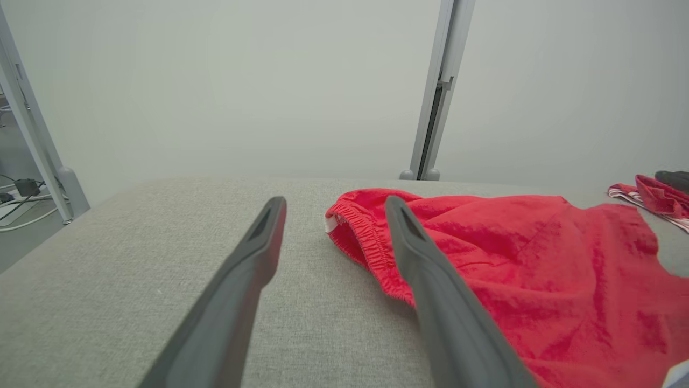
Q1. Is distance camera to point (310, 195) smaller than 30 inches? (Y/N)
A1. Y

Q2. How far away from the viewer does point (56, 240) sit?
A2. 11.3 inches

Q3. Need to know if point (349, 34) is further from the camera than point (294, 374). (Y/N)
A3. Y

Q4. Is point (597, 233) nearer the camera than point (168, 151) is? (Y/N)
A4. Y

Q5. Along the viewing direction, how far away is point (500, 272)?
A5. 8.8 inches

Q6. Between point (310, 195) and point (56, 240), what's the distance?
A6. 12.1 inches

